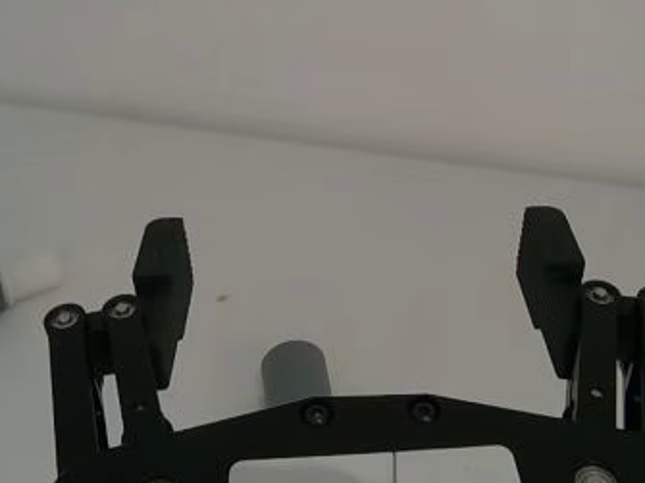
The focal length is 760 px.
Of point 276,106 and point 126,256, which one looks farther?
point 276,106

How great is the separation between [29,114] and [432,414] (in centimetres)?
44.8

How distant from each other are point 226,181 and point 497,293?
17.1 cm

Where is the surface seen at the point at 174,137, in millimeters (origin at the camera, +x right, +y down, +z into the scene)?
(-96, -68, 487)

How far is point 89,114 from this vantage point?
0.506 m

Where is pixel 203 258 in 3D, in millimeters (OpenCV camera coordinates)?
(-63, 8, 401)

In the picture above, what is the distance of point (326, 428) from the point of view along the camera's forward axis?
4.81 inches

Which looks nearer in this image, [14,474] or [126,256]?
[14,474]

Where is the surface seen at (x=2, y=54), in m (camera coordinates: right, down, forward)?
(-0.216, -0.126, 0.500)

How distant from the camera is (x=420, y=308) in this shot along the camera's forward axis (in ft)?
1.243

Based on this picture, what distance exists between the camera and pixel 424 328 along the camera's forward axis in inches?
14.57

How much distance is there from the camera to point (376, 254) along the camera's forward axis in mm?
409

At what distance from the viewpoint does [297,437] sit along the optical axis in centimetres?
12.1

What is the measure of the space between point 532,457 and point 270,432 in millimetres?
40

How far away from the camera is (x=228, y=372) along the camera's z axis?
344 millimetres

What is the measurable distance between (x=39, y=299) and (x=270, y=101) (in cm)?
19.5

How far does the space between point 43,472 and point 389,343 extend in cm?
15.7

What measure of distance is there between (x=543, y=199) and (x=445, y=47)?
0.109 metres

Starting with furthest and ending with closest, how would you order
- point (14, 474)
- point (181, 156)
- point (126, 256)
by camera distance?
point (181, 156) > point (126, 256) > point (14, 474)

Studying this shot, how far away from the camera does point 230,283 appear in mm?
387

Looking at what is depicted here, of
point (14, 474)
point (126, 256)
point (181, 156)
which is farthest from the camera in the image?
point (181, 156)

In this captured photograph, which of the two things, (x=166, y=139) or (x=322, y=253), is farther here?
(x=166, y=139)

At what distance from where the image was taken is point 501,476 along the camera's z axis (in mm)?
116
